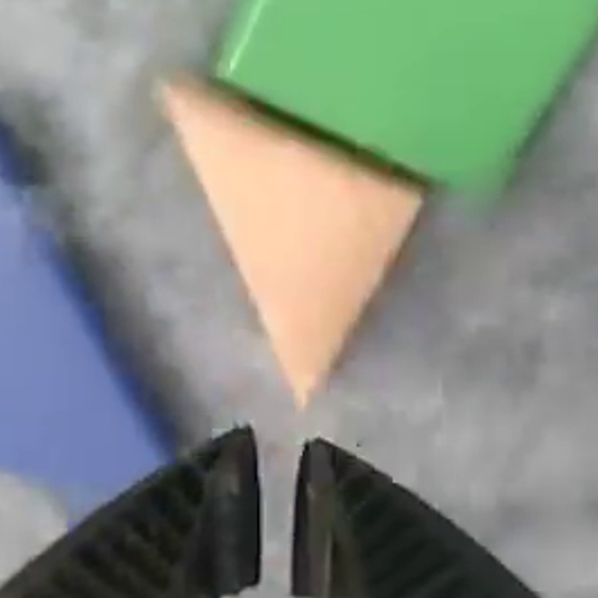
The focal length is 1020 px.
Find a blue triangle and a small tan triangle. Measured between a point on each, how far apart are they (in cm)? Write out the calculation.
Blue triangle: pixel (1, 371), depth ≈ 13.3 cm
Small tan triangle: pixel (317, 222), depth ≈ 12.1 cm
Offset in the image plane ≈ 4.5 cm
Depth offset = 13.3 - 12.1 = 1.2 cm
Total distance = sqrt(offset in the image plane^2 + depth offset^2) = sqrt(4.5^2 + 1.2^2) = 4.7 cm
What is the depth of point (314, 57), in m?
0.11
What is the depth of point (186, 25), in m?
0.12
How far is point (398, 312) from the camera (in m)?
0.14
